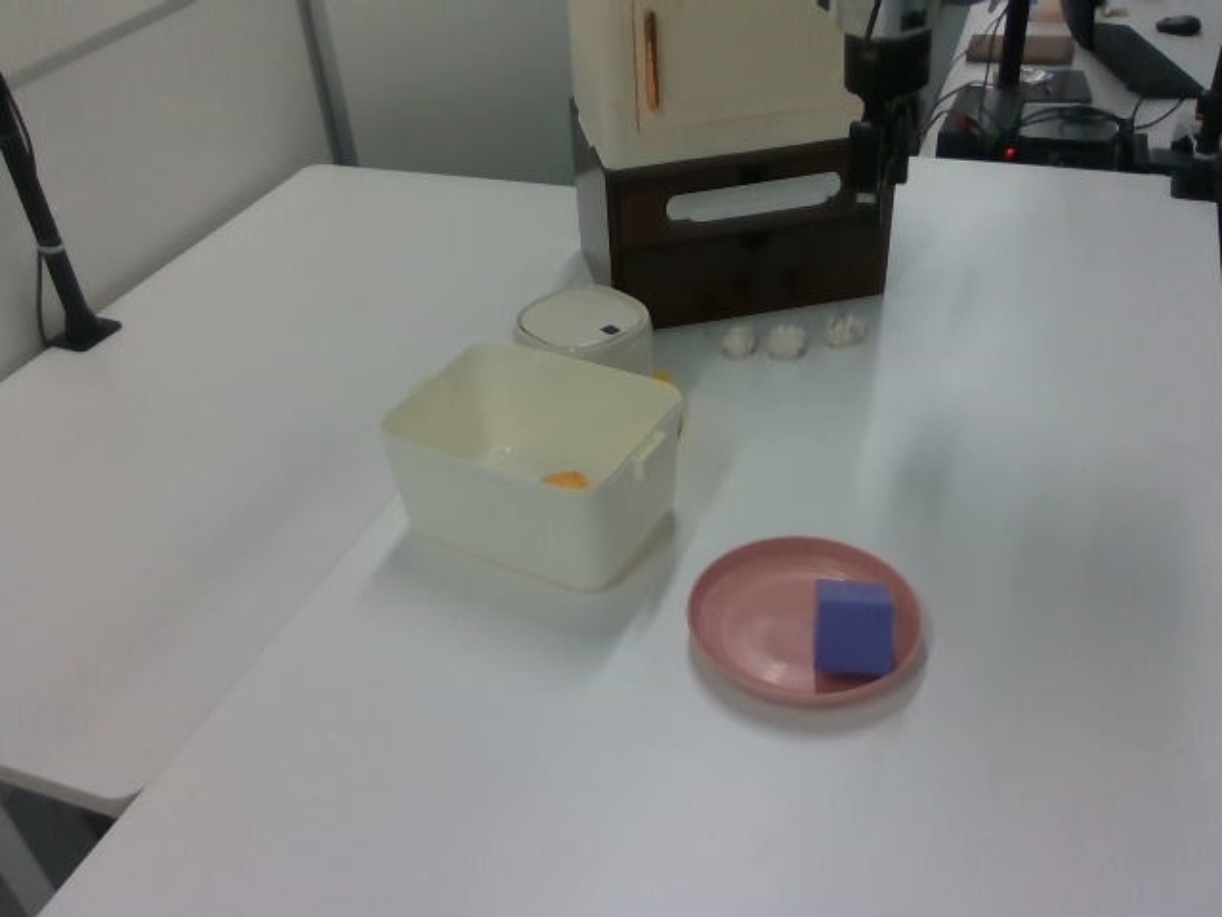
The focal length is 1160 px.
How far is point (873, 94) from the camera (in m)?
1.025
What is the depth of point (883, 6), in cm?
97.1
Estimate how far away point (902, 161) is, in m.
1.137
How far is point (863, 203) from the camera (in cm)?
107.1
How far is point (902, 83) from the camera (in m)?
1.015
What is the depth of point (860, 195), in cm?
106.8
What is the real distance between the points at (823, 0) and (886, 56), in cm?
9.5
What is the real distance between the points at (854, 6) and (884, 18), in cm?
2.8
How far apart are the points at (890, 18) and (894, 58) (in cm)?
3.7
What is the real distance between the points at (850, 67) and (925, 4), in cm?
8.3
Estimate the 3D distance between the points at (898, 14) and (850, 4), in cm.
4.2
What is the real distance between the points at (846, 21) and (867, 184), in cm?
13.9
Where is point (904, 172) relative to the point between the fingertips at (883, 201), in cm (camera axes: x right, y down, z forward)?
2.5, -3.3, 2.0
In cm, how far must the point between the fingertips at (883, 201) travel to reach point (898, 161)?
4.9
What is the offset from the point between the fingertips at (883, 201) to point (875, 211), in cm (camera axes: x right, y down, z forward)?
-1.8, 1.9, -4.7
